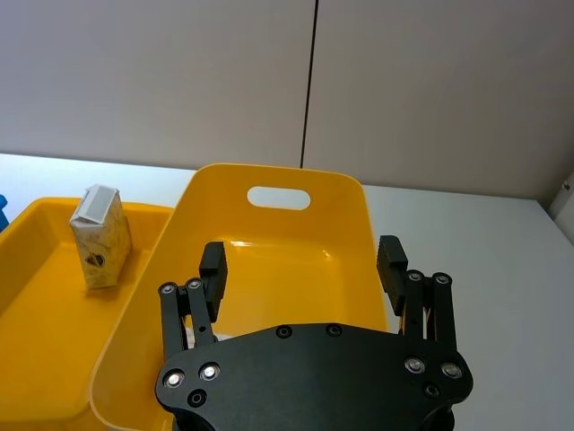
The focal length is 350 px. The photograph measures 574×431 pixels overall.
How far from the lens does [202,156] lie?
587 mm

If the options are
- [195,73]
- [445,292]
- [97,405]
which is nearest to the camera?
[445,292]

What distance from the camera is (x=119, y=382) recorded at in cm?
23.8

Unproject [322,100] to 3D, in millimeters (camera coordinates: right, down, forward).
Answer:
(48, -162, 499)

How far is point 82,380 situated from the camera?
33.0 centimetres

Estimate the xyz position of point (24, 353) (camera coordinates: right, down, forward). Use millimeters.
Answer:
(-261, 137, 345)

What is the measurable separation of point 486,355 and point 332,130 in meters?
0.35

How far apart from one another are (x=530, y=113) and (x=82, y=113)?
0.66 metres

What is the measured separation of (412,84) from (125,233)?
41.4cm

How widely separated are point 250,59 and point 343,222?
0.25m

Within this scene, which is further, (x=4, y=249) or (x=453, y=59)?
(x=453, y=59)

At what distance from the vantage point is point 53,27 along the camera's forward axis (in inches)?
18.45

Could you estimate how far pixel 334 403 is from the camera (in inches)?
3.74

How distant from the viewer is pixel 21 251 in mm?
403

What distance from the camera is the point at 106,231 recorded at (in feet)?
1.18

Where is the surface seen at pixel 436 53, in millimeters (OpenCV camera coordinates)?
(186, -203, 440)

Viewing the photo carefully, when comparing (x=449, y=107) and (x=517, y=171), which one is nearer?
(x=449, y=107)

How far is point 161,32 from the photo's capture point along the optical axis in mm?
461

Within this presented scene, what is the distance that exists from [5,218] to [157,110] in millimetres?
247

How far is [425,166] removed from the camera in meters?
0.55

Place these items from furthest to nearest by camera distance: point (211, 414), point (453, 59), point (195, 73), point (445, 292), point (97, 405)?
1. point (195, 73)
2. point (453, 59)
3. point (97, 405)
4. point (445, 292)
5. point (211, 414)

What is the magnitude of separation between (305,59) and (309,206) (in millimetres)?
197

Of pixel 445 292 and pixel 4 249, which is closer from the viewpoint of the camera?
pixel 445 292
